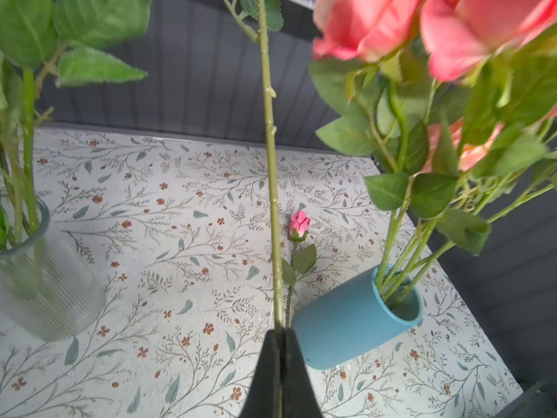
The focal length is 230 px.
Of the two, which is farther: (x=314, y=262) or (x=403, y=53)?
(x=314, y=262)

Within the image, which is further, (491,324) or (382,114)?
(491,324)

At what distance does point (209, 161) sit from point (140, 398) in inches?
17.62

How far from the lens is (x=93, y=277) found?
1.061 ft

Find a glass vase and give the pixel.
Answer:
[27,286]

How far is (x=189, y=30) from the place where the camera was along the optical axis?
1.541 feet

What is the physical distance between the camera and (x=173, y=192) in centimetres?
50.6

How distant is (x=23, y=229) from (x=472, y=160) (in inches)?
15.17

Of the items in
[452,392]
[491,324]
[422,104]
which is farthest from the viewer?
[491,324]

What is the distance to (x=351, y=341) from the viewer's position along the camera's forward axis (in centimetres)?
30.6

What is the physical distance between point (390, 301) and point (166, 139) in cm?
57.8

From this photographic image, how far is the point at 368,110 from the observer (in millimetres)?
181

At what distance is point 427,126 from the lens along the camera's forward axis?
17.3 cm

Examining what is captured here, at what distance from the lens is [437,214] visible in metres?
0.171

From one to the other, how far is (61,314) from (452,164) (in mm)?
420

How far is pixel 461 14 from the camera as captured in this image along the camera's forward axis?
0.119 metres

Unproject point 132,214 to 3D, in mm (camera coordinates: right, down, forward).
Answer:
(-278, 9, 445)

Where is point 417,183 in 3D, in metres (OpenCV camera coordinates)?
(0.110, -0.019, 0.186)
